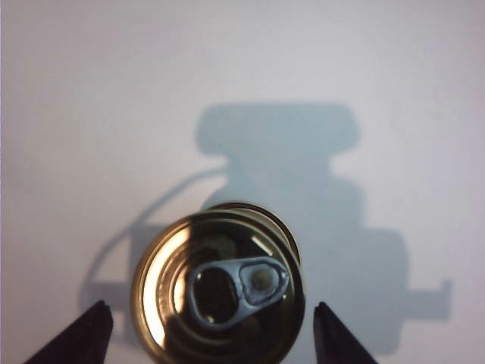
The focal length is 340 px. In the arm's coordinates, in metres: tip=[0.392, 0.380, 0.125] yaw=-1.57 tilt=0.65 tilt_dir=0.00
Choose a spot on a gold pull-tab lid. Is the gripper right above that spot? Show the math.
Gold pull-tab lid: at (220, 291)
Where the gripper would land: (218, 304)
Gap right in the image ~ 0.000 m
Gap up in the image ~ 0.004 m
Image right, in the arm's axes = (cos(yaw), sin(yaw)) = (cos(-1.57), sin(-1.57)) = (0.001, -1.000)
Image up, in the arm's axes = (-sin(yaw), cos(yaw)) = (1.000, 0.001)
Move = gap right * image right + gap up * image up = 0.000 * (0.001, -1.000) + 0.004 * (1.000, 0.001) = (0.004, 0.000) m
New position = tip + move = (0.392, 0.380) + (0.004, 0.000) = (0.396, 0.380) m
Length of the move = sqrt(0.004**2 + 0.000**2) = 0.004 m
Lined up (within 0.02 m)? 0.004 < 0.02, so yes
